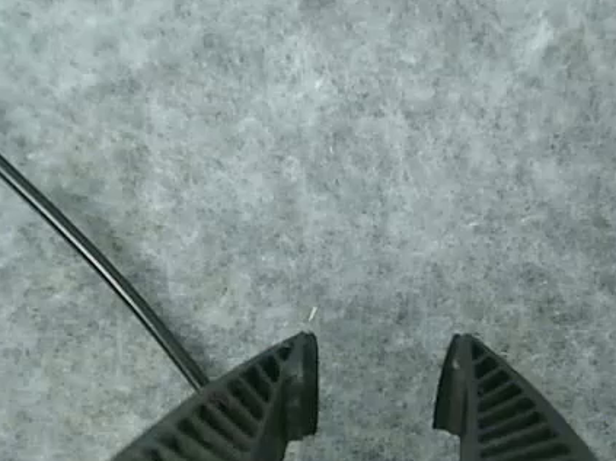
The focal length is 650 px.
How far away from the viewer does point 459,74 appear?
144 mm

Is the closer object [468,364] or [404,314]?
[468,364]

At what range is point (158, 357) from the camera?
13.5 centimetres

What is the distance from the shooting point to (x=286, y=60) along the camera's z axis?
5.63 inches

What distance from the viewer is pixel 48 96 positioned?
14.0 centimetres

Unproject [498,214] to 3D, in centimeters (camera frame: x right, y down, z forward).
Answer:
(4.1, -0.4, 14.0)

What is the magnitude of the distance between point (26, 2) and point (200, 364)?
0.083 m

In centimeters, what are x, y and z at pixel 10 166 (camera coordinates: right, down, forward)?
(-5.8, -1.2, 13.5)

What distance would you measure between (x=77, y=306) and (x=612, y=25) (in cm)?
13.1

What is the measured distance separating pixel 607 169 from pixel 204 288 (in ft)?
0.301

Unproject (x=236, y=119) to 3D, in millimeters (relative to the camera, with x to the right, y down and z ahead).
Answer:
(-15, -23, 141)

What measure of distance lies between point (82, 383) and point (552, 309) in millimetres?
98

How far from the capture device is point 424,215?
0.140m

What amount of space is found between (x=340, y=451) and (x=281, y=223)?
4.9cm

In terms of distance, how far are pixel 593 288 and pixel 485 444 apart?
0.061m

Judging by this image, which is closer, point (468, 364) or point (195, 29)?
point (468, 364)

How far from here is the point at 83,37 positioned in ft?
0.467

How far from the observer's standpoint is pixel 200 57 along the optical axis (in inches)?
5.60

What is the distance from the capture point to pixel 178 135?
14.0 cm

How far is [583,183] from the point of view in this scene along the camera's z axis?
0.142m

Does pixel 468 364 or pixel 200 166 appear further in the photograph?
pixel 200 166
